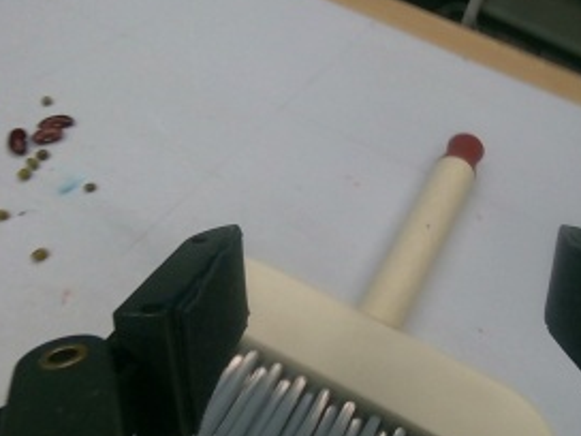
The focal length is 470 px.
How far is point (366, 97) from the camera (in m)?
0.30
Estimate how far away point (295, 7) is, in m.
0.35
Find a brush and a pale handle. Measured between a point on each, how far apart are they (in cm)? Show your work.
Brush: pixel (349, 415), depth ≈ 16.6 cm
Pale handle: pixel (396, 283), depth ≈ 21.5 cm
Offset across the image ≈ 4.8 cm
Depth offset = 21.5 - 16.6 = 4.9 cm
Distance = √(offset across the image² + depth offset²) = √(4.8² + 4.9²) = 6.9 cm
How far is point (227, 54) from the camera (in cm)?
30.3
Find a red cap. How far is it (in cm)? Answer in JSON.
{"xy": [466, 148], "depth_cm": 26.9}
